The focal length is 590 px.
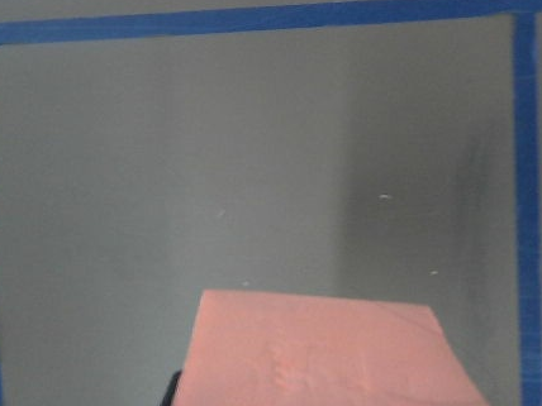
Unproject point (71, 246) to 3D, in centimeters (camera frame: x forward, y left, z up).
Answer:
(26.5, 9.0, -1.9)

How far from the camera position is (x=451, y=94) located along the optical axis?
247 millimetres

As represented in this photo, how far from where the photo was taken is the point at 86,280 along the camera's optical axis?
0.874 ft

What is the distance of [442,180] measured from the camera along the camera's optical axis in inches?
9.89

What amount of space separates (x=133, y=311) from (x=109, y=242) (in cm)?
3.3

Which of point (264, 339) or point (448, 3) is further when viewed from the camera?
point (448, 3)

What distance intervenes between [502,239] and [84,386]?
7.79 inches

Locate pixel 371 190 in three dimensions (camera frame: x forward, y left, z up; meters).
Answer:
(0.254, -0.043, 0.006)

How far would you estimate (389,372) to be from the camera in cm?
13.7

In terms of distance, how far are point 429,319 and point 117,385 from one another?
0.164 meters

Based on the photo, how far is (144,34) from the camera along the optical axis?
0.831ft

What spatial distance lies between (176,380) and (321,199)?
12.7 cm

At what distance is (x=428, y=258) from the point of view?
0.837 feet

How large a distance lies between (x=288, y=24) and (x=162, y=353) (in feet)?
0.512

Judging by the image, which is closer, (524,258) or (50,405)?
(524,258)

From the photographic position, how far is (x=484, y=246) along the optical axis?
0.830 ft

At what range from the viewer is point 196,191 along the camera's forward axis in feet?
0.849

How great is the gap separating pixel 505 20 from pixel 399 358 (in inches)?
6.47

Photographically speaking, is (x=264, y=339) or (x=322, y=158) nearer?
(x=264, y=339)

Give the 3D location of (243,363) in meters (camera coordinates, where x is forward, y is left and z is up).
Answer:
(0.134, 0.006, -0.036)

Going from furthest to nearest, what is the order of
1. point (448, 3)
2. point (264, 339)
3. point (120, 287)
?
point (120, 287), point (448, 3), point (264, 339)

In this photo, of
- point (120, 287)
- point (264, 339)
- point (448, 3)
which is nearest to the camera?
point (264, 339)

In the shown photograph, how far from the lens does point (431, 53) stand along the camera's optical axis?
246 millimetres
